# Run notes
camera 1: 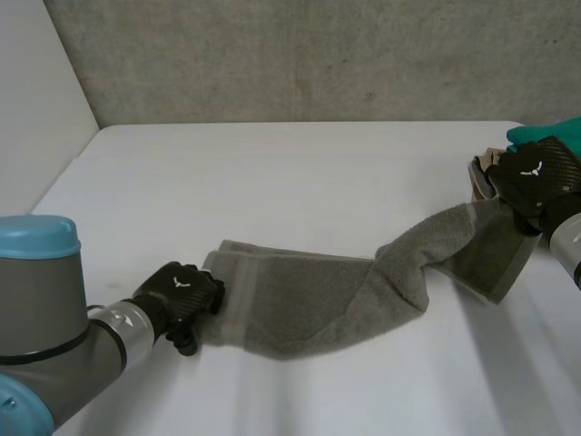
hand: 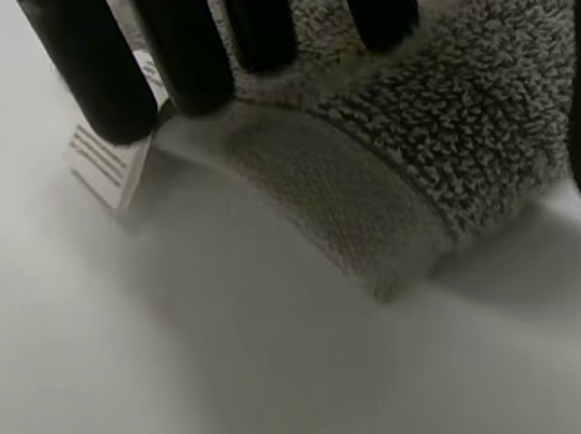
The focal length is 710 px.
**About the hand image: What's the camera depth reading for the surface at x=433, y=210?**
Close to 13.5 cm.

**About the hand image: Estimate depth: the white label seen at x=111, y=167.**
19.3 cm from the camera.

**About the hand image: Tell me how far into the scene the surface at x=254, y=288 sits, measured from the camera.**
The camera is 16.4 cm from the surface at x=254, y=288.

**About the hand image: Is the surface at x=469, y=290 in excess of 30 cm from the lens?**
No

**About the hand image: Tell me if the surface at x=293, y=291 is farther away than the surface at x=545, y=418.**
Yes

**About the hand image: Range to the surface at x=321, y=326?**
Depth: 15.2 cm.

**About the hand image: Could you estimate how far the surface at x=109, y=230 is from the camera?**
Maybe 19.2 cm.

